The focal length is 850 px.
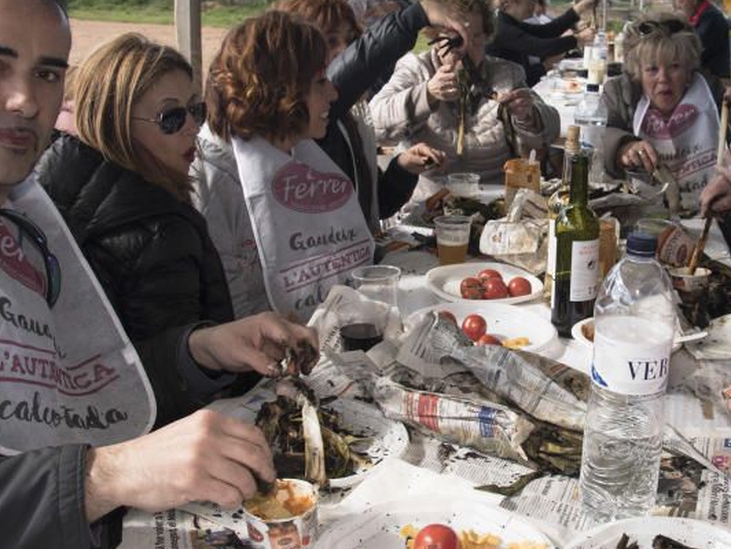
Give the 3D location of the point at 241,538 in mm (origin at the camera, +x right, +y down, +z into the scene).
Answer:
(-208, 453, 1516)

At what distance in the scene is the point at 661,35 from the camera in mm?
4788

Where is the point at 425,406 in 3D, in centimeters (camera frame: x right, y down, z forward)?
(13, 28, 183)

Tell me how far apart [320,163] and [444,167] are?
1.58 meters

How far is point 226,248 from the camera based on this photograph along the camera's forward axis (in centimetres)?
323

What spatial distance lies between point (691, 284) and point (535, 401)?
1.00 m

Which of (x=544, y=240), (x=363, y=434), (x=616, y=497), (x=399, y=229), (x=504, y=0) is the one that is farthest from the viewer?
(x=504, y=0)

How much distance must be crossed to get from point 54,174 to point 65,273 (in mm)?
376

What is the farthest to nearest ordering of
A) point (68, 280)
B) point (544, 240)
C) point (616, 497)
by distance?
point (544, 240)
point (68, 280)
point (616, 497)

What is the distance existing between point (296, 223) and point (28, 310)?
4.54 feet

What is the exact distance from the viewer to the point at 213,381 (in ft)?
7.36

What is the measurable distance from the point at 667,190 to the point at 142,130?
2.41m

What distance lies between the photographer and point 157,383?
222 cm

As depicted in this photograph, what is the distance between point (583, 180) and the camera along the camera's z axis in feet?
7.71

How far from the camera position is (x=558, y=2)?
2303 centimetres

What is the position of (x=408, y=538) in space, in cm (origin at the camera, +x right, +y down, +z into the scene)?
(8, 47, 152)

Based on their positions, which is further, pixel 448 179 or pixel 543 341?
pixel 448 179

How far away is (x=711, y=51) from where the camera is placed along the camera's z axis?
30.0 feet

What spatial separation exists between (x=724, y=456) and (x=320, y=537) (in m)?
0.87

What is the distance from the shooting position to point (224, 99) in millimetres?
3196

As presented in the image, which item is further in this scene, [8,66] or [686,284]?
[686,284]

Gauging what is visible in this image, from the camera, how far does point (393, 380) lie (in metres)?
1.96
